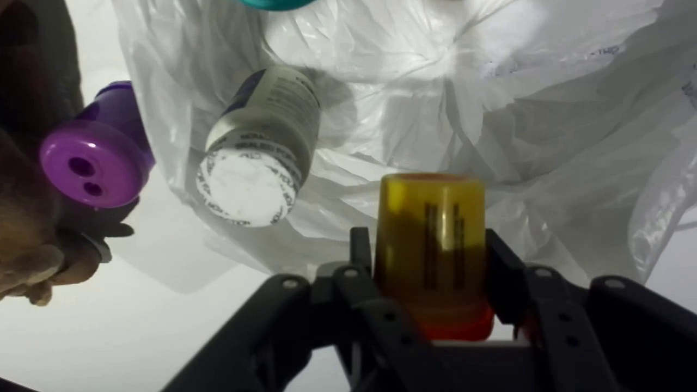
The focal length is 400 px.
Checking: how far is the bottle at x=266, y=142 from the red-lid tub at x=430, y=239?
[1] 72 millimeters
[2] 34 millimeters
1
Hey, how wide's the bottle?
[1] 184 millimeters
[2] 43 millimeters
[3] 70 millimeters
[4] 113 millimeters
2
For this image, determine the depth of the bottle.
[1] 107 millimeters
[2] 313 millimeters
[3] 219 millimeters
[4] 153 millimeters
4
